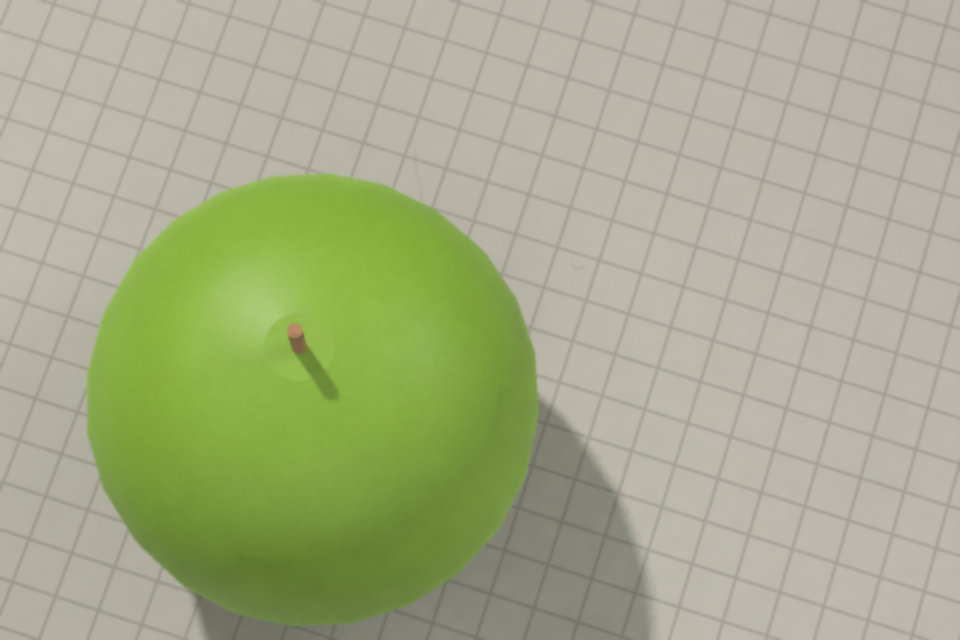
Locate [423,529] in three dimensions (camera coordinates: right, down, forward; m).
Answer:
(-0.009, 0.035, 0.377)

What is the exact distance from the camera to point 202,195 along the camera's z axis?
1.485ft

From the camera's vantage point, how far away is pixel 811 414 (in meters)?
0.442

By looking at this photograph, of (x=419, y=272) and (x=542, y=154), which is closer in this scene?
(x=419, y=272)

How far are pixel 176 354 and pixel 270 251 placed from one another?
23mm

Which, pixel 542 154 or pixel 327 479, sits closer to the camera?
pixel 327 479

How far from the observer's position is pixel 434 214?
0.396m

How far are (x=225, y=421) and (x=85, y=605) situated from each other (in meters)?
0.081

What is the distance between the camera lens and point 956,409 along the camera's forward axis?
44.2 centimetres

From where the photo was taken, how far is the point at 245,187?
396 millimetres

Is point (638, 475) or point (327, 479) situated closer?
point (327, 479)

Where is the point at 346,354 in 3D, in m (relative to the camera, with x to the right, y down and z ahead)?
(-0.022, 0.006, 0.368)

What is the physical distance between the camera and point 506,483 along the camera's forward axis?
1.277 ft

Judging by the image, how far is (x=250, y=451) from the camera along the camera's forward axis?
36.7cm

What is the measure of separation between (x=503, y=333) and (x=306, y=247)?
0.037 m

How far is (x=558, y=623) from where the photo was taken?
0.431 metres

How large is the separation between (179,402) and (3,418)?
8.2 cm

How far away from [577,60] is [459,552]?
0.120 meters

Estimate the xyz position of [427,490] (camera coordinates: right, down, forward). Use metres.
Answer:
(-0.009, 0.028, 0.374)

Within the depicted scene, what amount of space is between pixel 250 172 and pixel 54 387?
0.058 meters

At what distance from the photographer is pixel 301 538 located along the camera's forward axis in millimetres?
371
